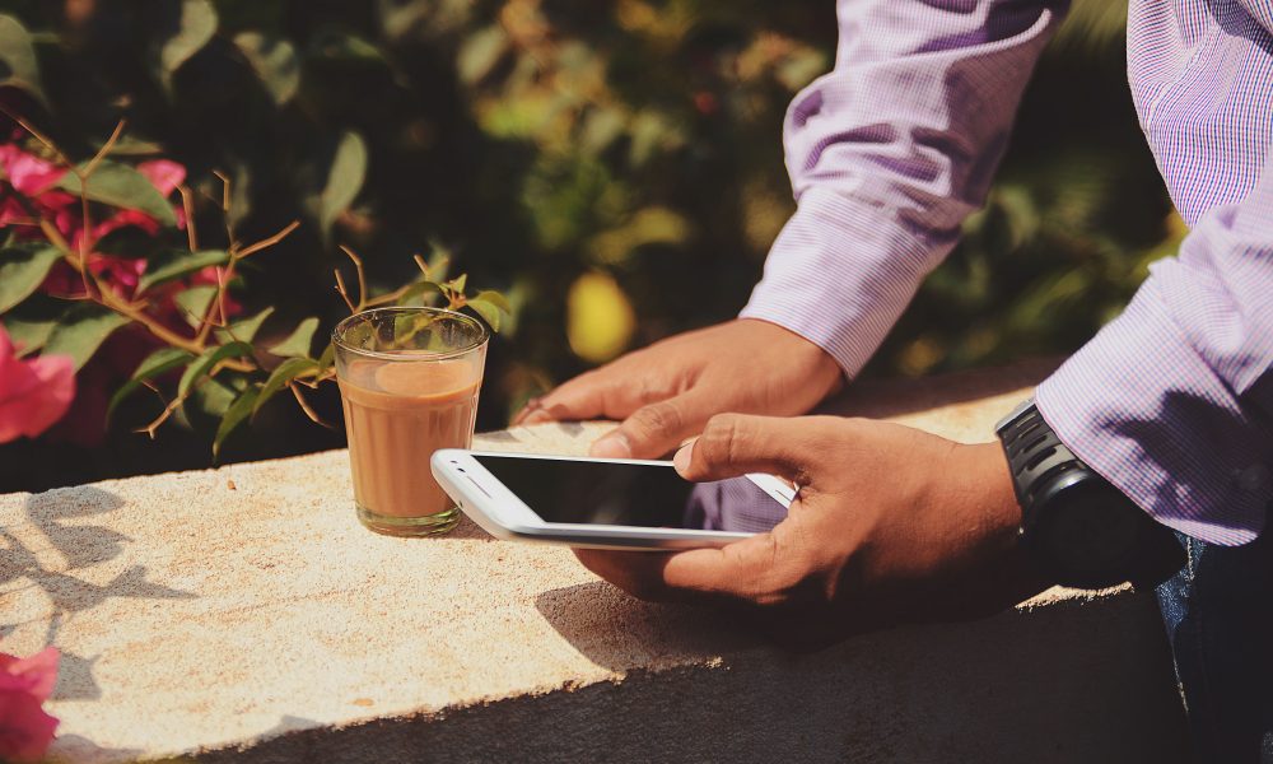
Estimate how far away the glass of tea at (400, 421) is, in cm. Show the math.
Endpoints: (411, 307), (411, 537)
Actual span ~ 9.1 cm
Span in the image = 537 - 307 = 230 px
Focal length ~ 2770 px
Distance = focal length * actual span / span in the image = 2770 * 9.1 / 230 = 109.6 cm
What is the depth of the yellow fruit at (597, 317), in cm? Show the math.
Endpoints: (599, 270), (599, 363)
Actual span ~ 5.6 cm
Span in the image = 363 - 270 = 93 px
Distance = focal length * actual span / span in the image = 2770 * 5.6 / 93 = 166.8 cm
